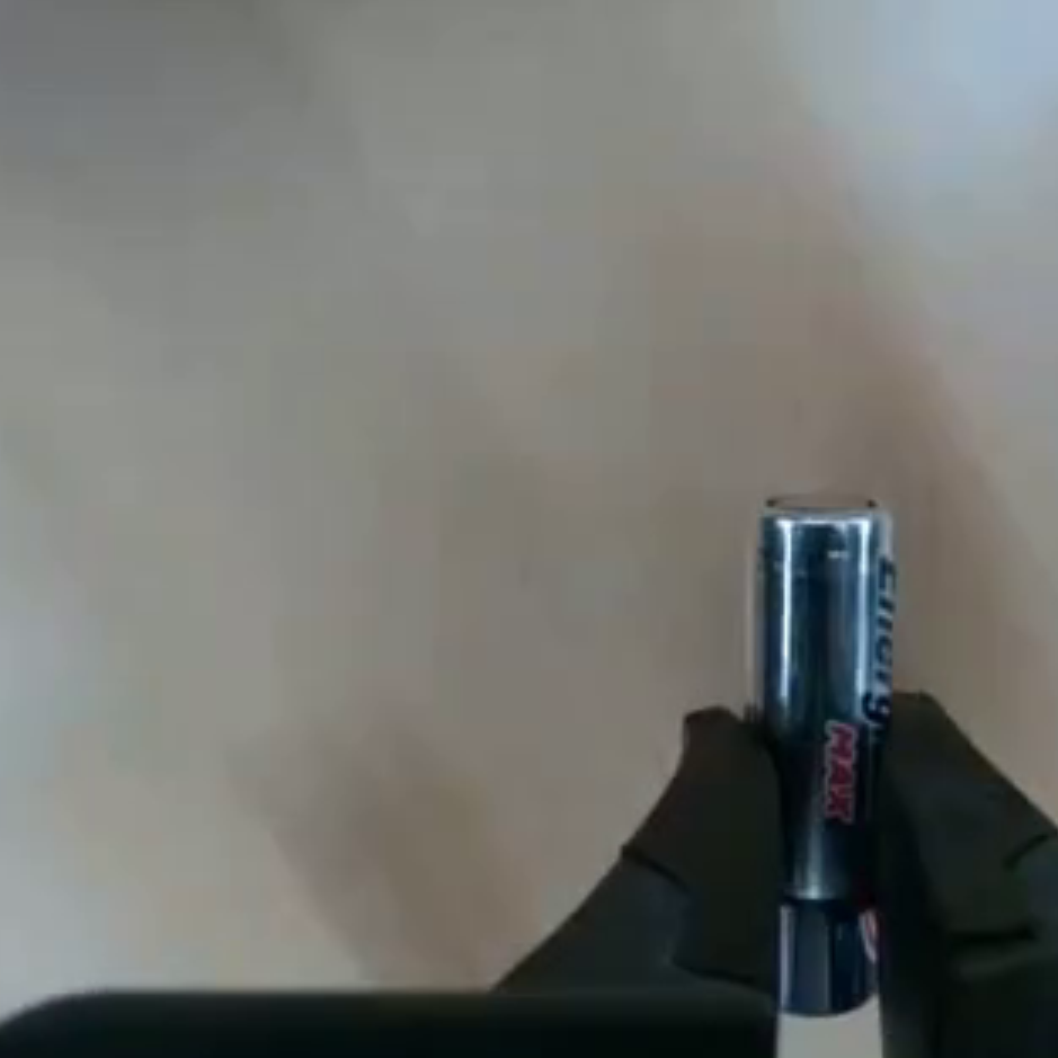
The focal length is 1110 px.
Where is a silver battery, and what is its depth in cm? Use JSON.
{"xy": [823, 674], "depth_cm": 9.7}
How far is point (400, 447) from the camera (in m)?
0.116
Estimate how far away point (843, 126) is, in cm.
10.4
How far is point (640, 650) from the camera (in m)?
0.117
